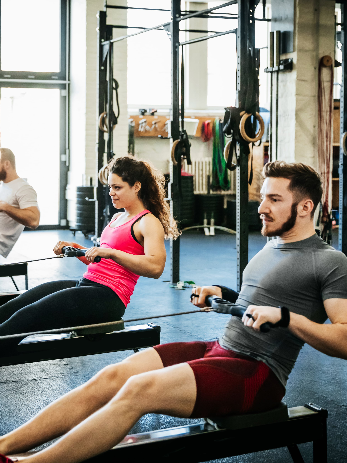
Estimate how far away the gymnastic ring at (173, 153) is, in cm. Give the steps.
Edge pixels: (176, 140), (174, 165)
Real size: about 20.1 cm
Size in the image = sqrt((176 - 174)^2 + (165 - 140)^2) = 25 px
Focal length: about 640 px
Depth = focal length * real size / size in the image = 640 * 20.1 / 25 = 514.6 cm
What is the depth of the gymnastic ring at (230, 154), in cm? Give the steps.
Edge pixels: (232, 137), (233, 170)
Real size: about 21.4 cm
Size in the image = sqrt((233 - 232)^2 + (170 - 137)^2) = 33 px
Depth = focal length * real size / size in the image = 640 * 21.4 / 33 = 415.0 cm
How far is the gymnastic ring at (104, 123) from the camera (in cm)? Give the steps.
Edge pixels: (105, 111), (105, 132)
Real size: about 21.2 cm
Size in the image = 132 - 111 = 21 px
Depth = focal length * real size / size in the image = 640 * 21.2 / 21 = 646.1 cm
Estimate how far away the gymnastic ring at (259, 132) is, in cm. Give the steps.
Edge pixels: (256, 111), (256, 141)
Real size: about 18.8 cm
Size in the image = 141 - 111 = 30 px
Depth = focal length * real size / size in the image = 640 * 18.8 / 30 = 401.1 cm
